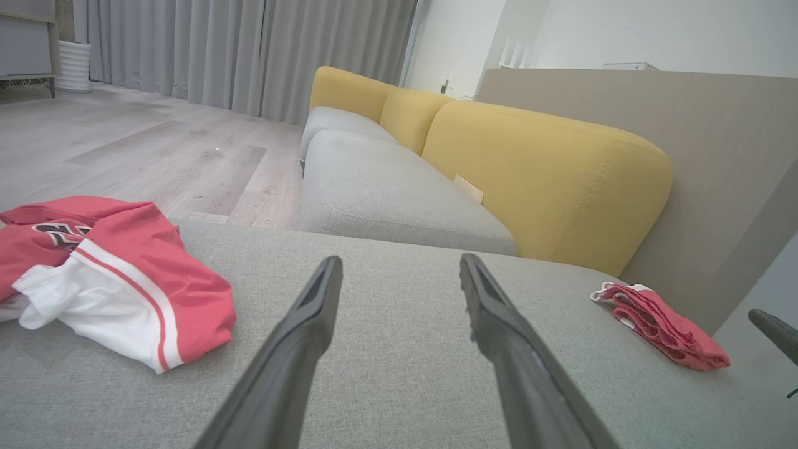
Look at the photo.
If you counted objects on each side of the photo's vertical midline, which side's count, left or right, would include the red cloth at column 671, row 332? right
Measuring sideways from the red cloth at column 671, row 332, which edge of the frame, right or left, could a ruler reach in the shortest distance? right
